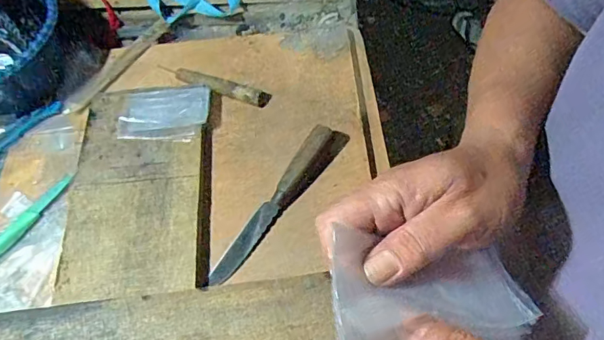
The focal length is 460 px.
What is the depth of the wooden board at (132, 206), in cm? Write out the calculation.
Edge pixels: (132, 92), (132, 294)
Real size parallel to the image plane ≈ 26.1 cm
Size in pixels = 294 - 92 = 202 px
Depth = focal length × real size / size in pixels = 460 × 26.1 / 202 = 59.4 cm
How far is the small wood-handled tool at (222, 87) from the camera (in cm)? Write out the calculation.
Edge pixels: (159, 65), (269, 102)
Real size parallel to the image plane ≈ 17.0 cm
Size in pixels = √((269 - 159)² + (102 - 65)²) = 116 px
Depth = focal length × real size / size in pixels = 460 × 17.0 / 116 = 67.4 cm
